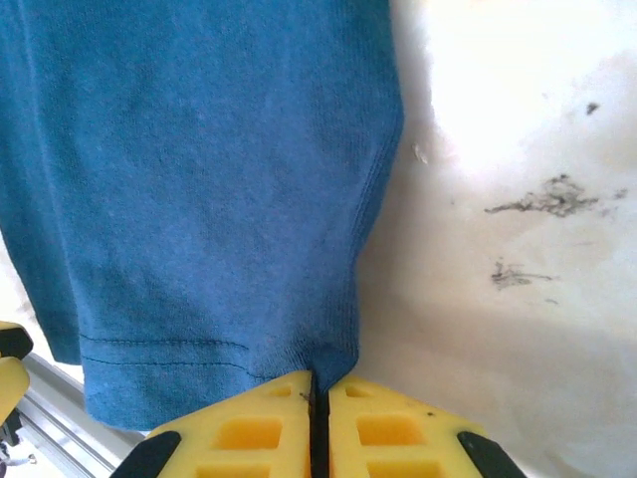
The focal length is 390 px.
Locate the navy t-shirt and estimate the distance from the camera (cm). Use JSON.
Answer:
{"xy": [199, 199], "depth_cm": 10.5}

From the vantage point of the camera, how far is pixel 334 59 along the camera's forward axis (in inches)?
2.91

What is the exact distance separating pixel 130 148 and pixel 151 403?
7.8cm

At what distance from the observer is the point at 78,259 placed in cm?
12.6

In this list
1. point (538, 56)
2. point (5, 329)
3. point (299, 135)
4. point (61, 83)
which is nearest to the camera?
point (538, 56)

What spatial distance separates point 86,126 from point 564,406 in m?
0.140

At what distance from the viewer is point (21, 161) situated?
158 millimetres

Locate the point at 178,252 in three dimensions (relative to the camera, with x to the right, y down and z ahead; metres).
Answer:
(-0.040, 0.003, 0.113)

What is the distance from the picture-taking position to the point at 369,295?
93mm

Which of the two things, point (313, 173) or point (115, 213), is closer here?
point (313, 173)

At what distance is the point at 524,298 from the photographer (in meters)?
0.074

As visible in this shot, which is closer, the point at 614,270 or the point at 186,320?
the point at 614,270

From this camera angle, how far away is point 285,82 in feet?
0.270

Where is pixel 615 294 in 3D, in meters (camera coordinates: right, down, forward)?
(0.050, 0.009, 0.065)

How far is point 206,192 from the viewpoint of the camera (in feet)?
0.337

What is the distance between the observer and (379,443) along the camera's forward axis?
0.072 meters

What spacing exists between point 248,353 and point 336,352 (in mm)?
32

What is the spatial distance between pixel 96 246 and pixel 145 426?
0.197 feet
